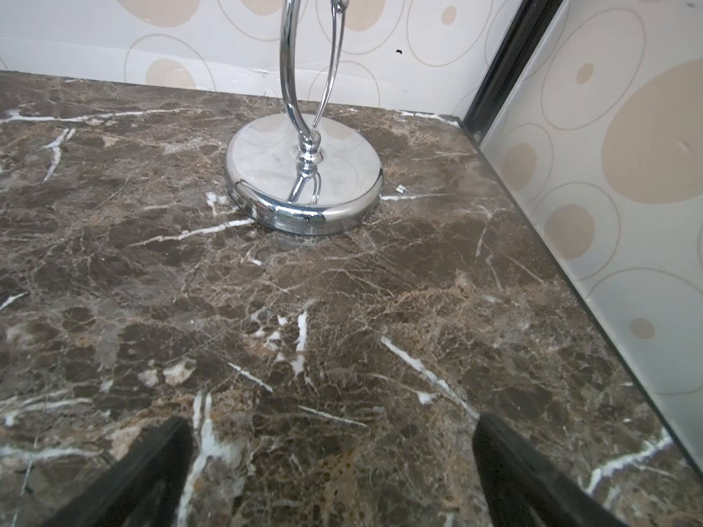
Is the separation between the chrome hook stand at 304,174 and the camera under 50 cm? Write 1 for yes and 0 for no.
1
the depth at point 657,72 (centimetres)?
It's about 27.5 cm away.
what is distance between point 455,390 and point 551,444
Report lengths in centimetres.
About 6.0 cm.
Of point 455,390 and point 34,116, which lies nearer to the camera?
I'd say point 455,390.
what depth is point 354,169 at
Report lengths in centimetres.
26.6 cm or so.
